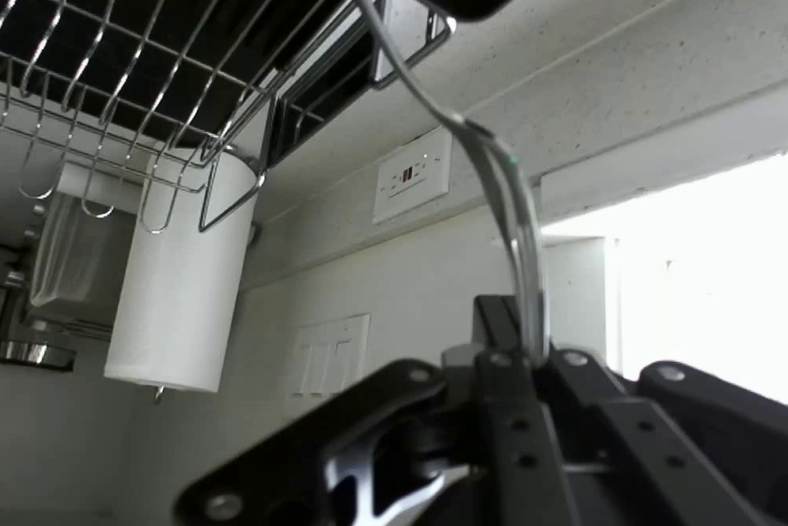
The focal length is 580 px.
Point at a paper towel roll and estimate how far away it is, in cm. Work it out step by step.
Position in the image: (192, 291)
Edges: (128, 257), (239, 281)
Size in pixels = sqrt((239 - 128)^2 + (281 - 257)^2) = 114 px
Real size ≈ 12.8 cm
Depth = focal length * real size / size in pixels = 580 * 12.8 / 114 = 65.1 cm
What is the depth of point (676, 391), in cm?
11.4
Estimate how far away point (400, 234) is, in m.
0.65
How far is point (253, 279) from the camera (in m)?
0.94
